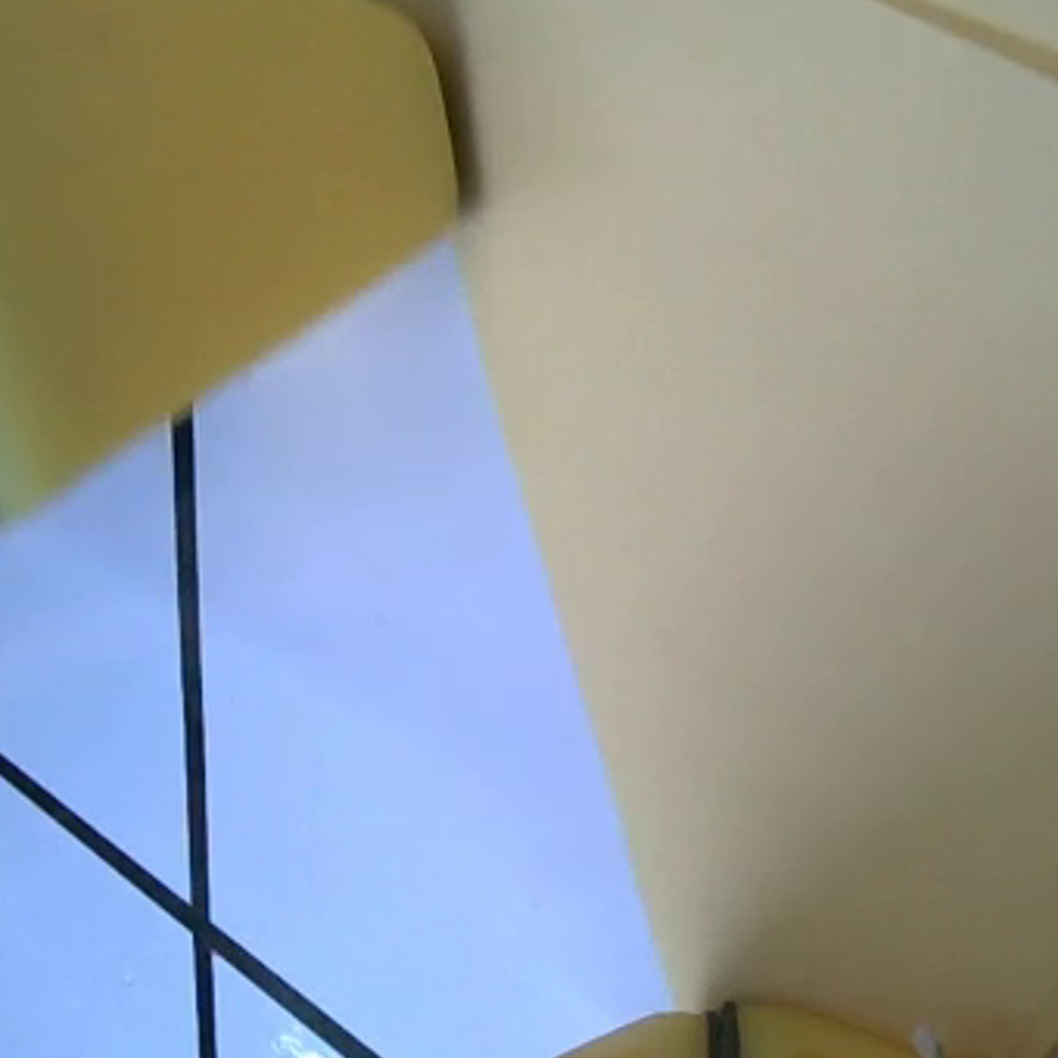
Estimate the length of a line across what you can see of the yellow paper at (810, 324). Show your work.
Physical span ≈ 5.5 cm
Edges: (605, 755), (948, 36)
Span in the image = √((948 - 605)² + (755 - 36)²) = 797 px
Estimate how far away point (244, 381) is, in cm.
11.3
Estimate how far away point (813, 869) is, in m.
0.085
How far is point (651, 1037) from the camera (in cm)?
8.4
